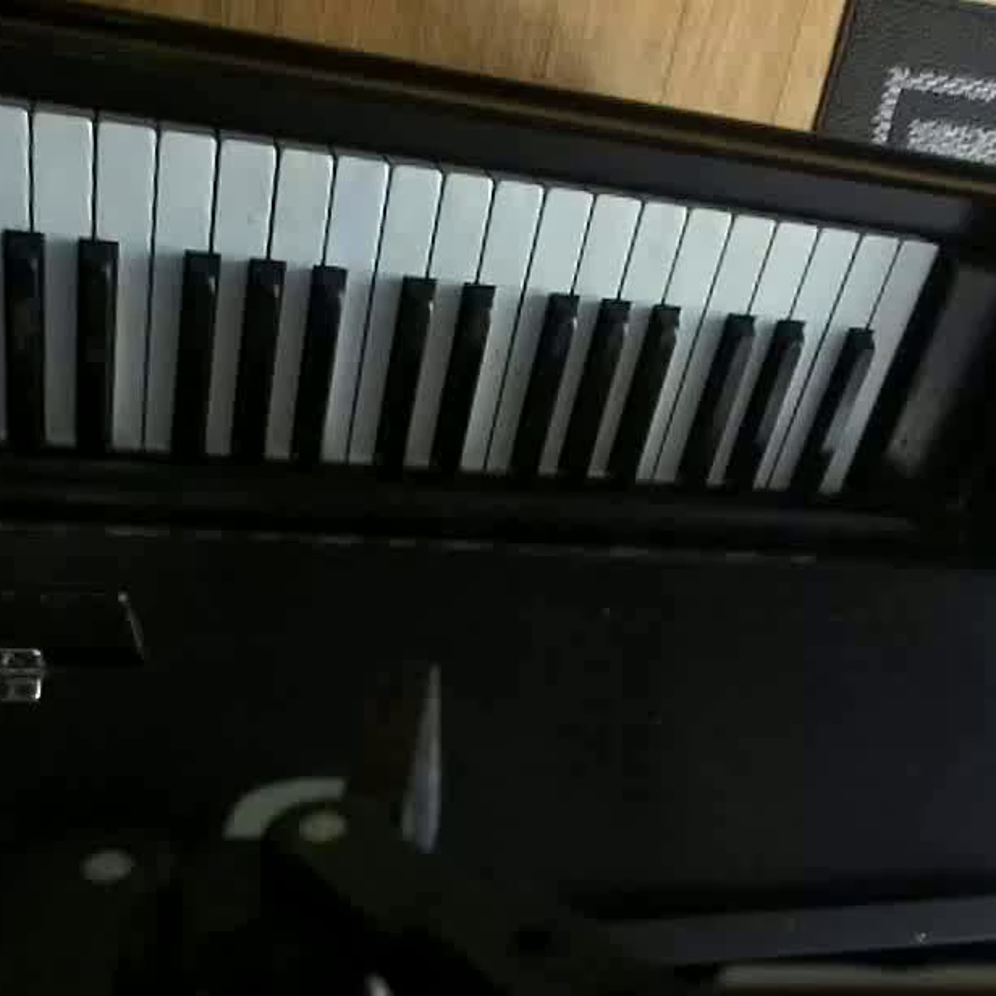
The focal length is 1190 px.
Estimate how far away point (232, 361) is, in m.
0.537
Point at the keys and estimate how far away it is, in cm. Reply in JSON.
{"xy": [212, 309], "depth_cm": 51.9}
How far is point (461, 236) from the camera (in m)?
0.531
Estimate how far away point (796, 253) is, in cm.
57.6
